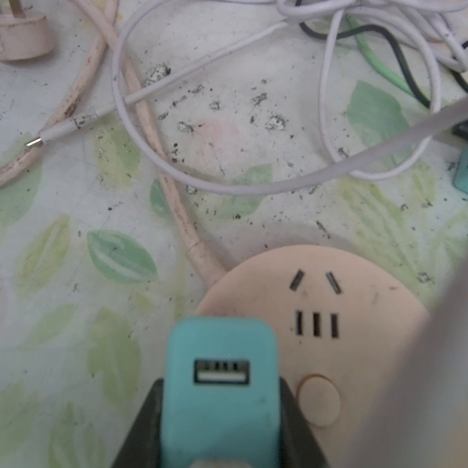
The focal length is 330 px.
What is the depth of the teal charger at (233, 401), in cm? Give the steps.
Real span: about 2.5 cm
Edges: (162, 401), (280, 401)
Span in pixels = 280 - 162 = 118 px
Depth = focal length * real span / span in pixels = 330 * 2.5 / 118 = 7.0 cm
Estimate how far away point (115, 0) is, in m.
0.199
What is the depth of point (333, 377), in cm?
11.5
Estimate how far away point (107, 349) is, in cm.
14.4
